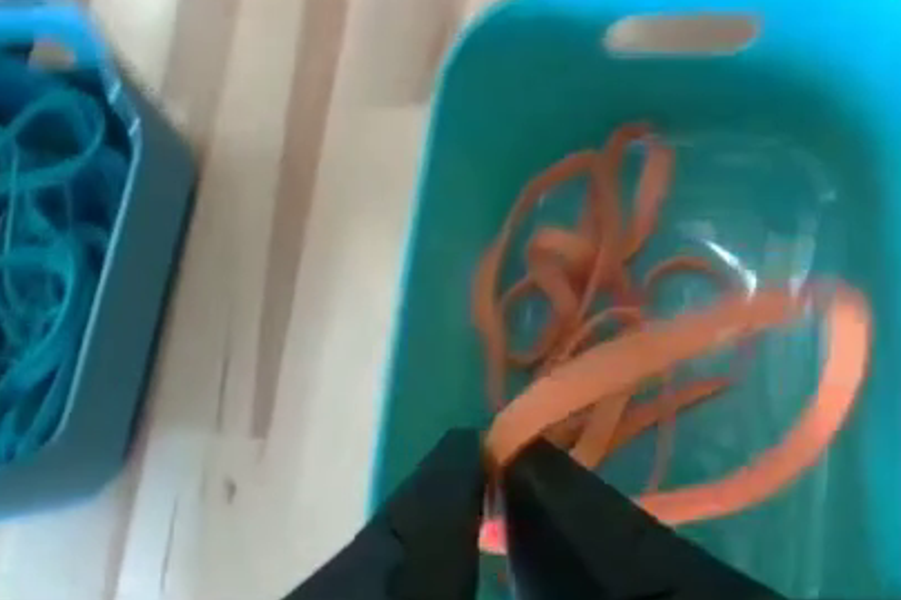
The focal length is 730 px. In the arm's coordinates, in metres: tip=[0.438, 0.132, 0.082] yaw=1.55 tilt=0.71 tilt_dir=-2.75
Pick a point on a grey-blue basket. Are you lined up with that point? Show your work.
Grey-blue basket: at (148, 177)
Going straight down, the gripper lands at: (582, 500)
Offset right in the picture ≈ -0.117 m
Offset up in the picture ≈ 0.096 m
Picture right, in the arm's axes = (cos(yaw), sin(yaw)) = (cos(1.55), sin(1.55)) = (0.021, 1.000)
Picture up, in the arm's axes = (-sin(yaw), cos(yaw)) = (-1.000, 0.021)
Move = offset right × picture right + offset up × picture up = -0.117 × (0.021, 1.000) + 0.096 × (-1.000, 0.021) = (-0.098, -0.115) m
Target = tip + move = (0.438, 0.132) + (-0.098, -0.115) = (0.340, 0.017) m
Distance to move = √((-0.098)² + (-0.115)²) = 0.151 m
Lined up (within 0.02 m)? 0.151 ≥ 0.02, so no
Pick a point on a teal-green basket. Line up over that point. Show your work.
Teal-green basket: at (440, 266)
Going straight down, the gripper lands at: (582, 500)
Offset right in the picture ≈ -0.022 m
Offset up in the picture ≈ 0.051 m
Picture right, in the arm's axes = (cos(yaw), sin(yaw)) = (cos(1.55), sin(1.55)) = (0.021, 1.000)
Picture up, in the arm's axes = (-sin(yaw), cos(yaw)) = (-1.000, 0.021)
Move = offset right × picture right + offset up × picture up = -0.022 × (0.021, 1.000) + 0.051 × (-1.000, 0.021) = (-0.051, -0.021) m
Target = tip + move = (0.438, 0.132) + (-0.051, -0.021) = (0.387, 0.111) m
Distance to move = √((-0.051)² + (-0.021)²) = 0.055 m
Lined up before moving (within 0.02 m)? 0.055 ≥ 0.02, so no
